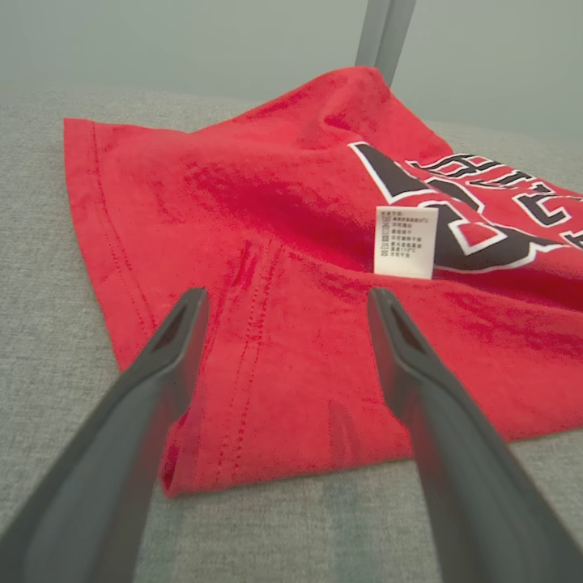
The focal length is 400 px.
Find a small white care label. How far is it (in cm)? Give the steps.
Position in the image: (407, 223)
Opposite edges: (402, 275), (407, 207)
Span in pixels = √((407 - 402)² + (275 - 207)²) = 68 px
Real span ≈ 3.0 cm
Depth = focal length · real span / span in pixels = 400 · 3.0 / 68 = 17.6 cm
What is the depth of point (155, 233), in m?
0.187
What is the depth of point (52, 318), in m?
0.156
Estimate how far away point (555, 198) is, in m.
0.222
